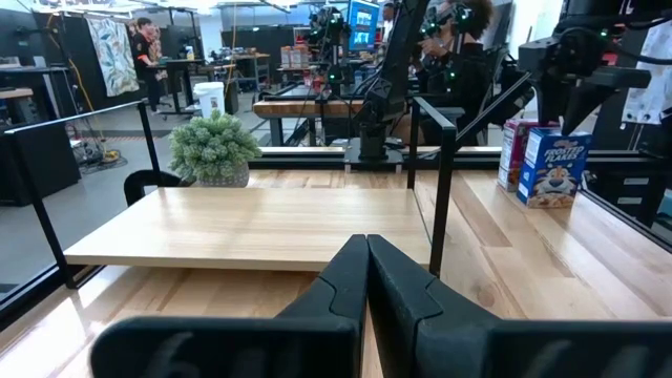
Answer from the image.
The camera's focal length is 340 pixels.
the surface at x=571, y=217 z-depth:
20 in
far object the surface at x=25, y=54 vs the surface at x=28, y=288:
the surface at x=25, y=54
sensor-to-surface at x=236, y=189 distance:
21 in
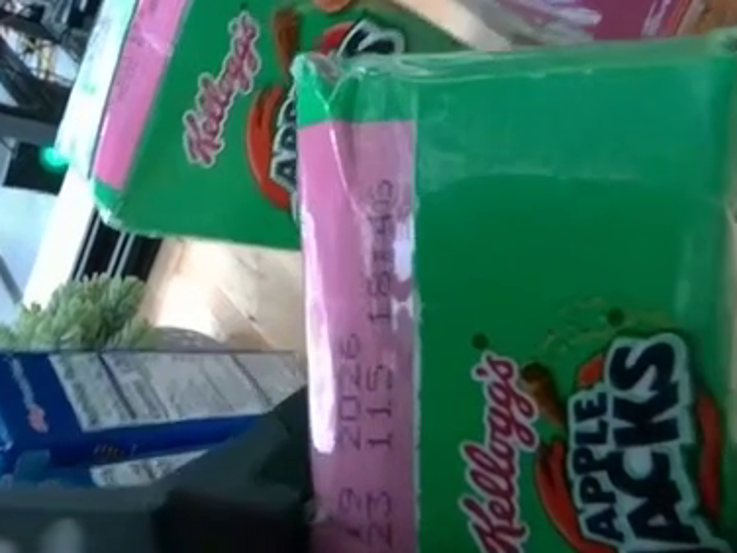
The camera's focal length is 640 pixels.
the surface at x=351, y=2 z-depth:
6 in
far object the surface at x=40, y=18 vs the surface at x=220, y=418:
the surface at x=40, y=18
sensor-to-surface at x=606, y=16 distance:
5 in
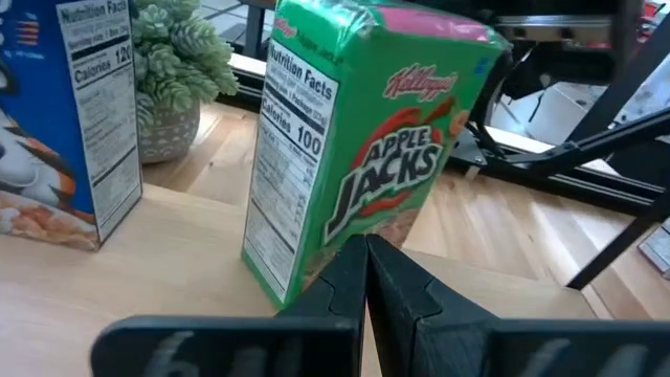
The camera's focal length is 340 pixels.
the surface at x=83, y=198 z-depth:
5 in
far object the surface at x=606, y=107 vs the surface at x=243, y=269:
the surface at x=606, y=107
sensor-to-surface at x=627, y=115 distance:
104 in
